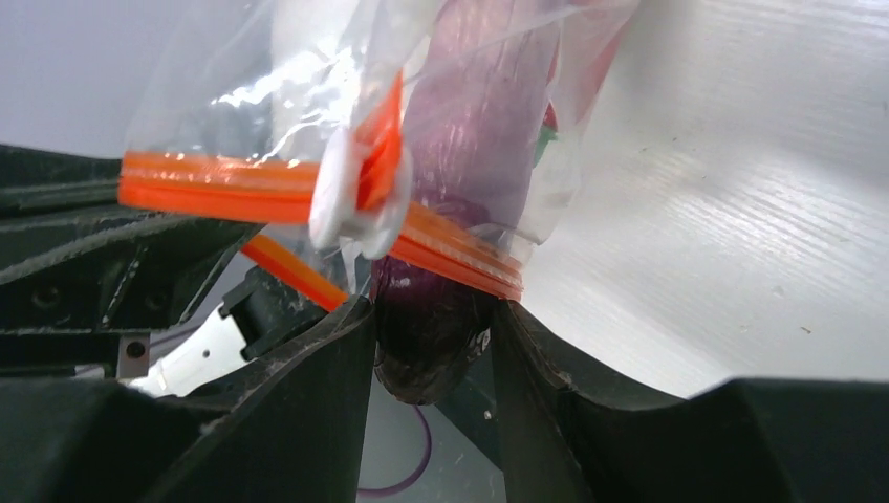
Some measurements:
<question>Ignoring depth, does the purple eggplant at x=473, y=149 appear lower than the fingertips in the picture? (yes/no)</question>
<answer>no</answer>
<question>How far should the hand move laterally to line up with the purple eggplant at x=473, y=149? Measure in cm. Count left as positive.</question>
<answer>-1.1</answer>
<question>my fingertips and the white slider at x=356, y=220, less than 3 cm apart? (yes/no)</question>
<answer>no</answer>
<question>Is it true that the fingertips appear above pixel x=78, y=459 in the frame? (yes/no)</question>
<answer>yes</answer>
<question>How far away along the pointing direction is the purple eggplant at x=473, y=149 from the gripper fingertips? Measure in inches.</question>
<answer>0.5</answer>
